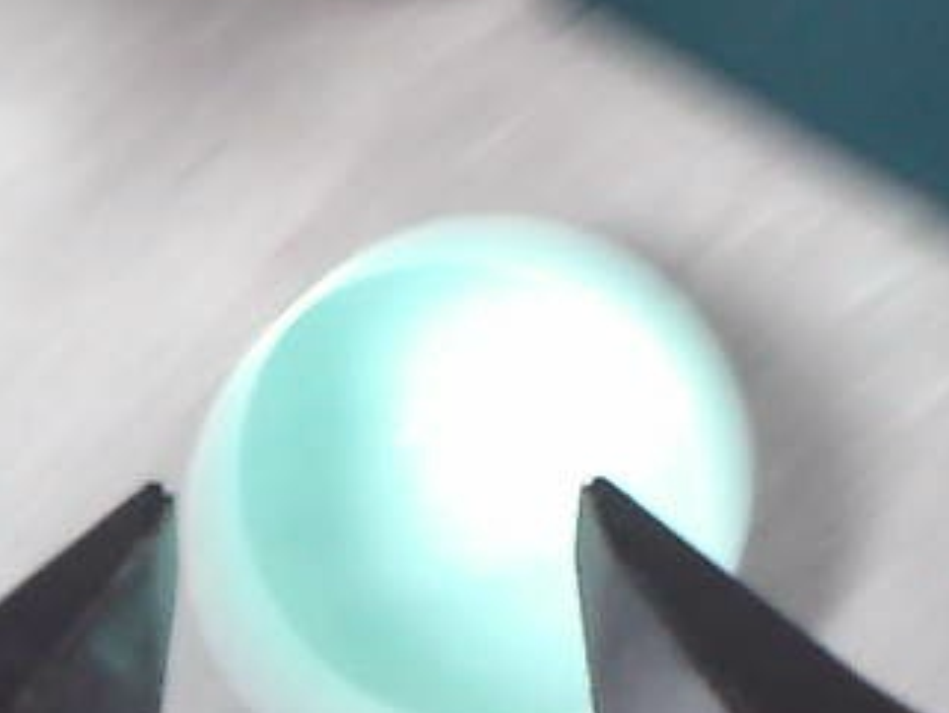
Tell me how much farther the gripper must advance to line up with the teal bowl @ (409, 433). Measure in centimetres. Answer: Roughly 20.9 cm.
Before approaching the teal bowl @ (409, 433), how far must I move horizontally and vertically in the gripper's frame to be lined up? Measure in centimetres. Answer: 1.0 cm right, then 11.5 cm down.
